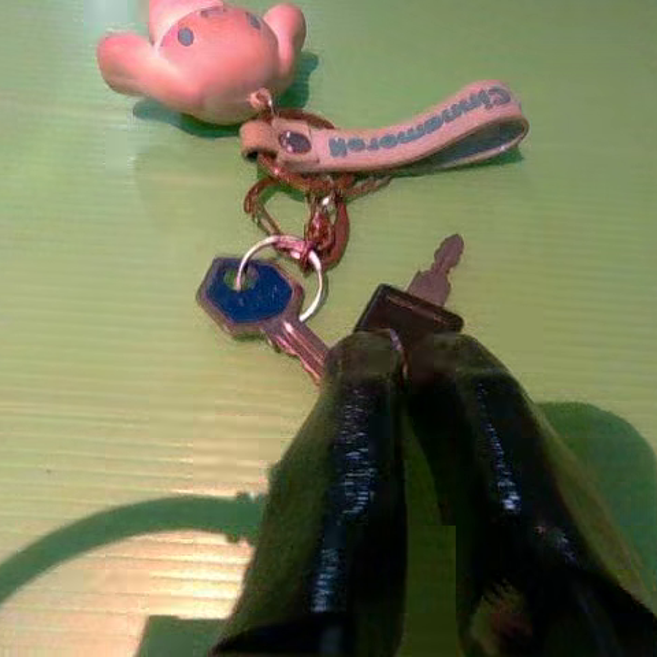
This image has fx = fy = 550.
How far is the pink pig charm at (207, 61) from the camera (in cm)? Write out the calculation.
True span: about 4.8 cm
Edge pixels: (97, 57), (294, 65)
Span in the image = sqrt((294 - 97)^2 + (65 - 57)^2) = 197 px
Depth = focal length * true span / span in the image = 550 * 4.8 / 197 = 13.4 cm
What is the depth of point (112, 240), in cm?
13.0
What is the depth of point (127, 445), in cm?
10.7
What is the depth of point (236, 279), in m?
0.121
